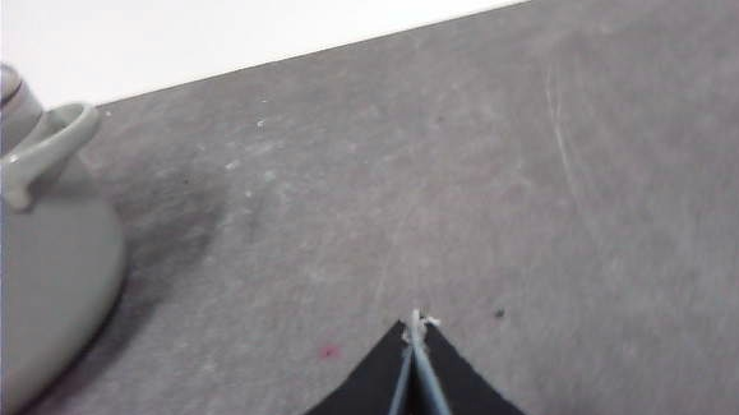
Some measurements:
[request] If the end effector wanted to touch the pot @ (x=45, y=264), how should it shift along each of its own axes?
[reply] Left by 19.1 centimeters, down by 5.5 centimeters and forward by 16.4 centimeters
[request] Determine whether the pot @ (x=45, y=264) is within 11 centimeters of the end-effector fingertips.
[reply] No
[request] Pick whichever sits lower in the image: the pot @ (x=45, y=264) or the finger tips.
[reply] The finger tips
